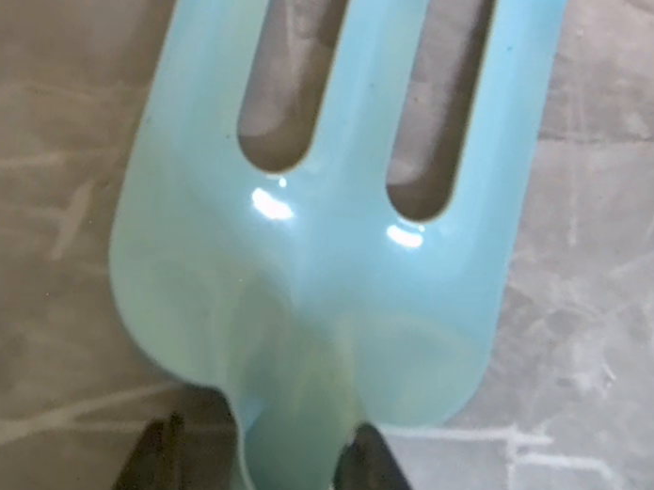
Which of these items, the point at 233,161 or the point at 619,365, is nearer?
the point at 233,161

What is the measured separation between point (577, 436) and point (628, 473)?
0.014m

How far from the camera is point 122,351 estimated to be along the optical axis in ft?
0.321

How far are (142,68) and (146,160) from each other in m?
0.013

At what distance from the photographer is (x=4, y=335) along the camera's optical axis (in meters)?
0.091

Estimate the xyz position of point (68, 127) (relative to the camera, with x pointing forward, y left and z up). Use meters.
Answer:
(0.088, 0.038, 0.016)

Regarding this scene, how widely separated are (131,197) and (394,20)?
0.162 ft

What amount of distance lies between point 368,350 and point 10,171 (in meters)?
0.062

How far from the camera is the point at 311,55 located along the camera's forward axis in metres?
0.099

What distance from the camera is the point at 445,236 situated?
0.111m

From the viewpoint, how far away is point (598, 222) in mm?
126

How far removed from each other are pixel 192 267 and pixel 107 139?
0.87 inches

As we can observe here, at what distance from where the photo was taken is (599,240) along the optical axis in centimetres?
12.7

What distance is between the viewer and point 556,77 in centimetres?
11.6

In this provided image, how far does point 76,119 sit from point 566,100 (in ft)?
0.282

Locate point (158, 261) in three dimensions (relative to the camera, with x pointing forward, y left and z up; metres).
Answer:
(0.094, 0.026, -0.002)

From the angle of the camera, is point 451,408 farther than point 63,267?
Yes

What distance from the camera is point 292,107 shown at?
99 millimetres

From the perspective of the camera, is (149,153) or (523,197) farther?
(523,197)

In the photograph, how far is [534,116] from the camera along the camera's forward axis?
114 millimetres

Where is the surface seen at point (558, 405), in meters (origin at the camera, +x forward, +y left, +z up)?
(0.130, -0.041, -0.026)
